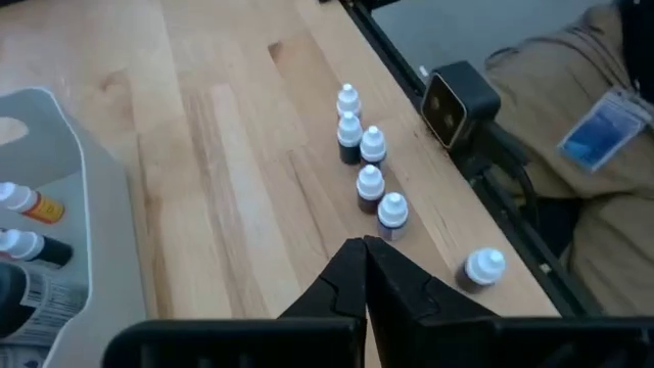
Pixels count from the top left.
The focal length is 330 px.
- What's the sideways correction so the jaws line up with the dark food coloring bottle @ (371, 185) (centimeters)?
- Right by 1.5 centimeters
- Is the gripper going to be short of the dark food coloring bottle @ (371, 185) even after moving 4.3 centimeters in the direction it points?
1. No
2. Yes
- 2.
